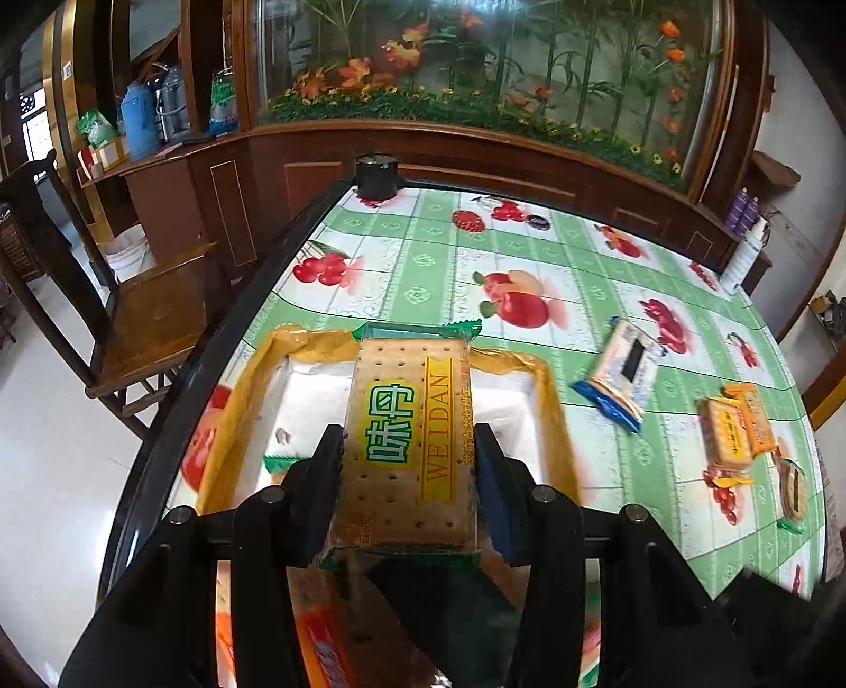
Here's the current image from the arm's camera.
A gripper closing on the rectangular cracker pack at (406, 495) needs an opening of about 4.7 cm.
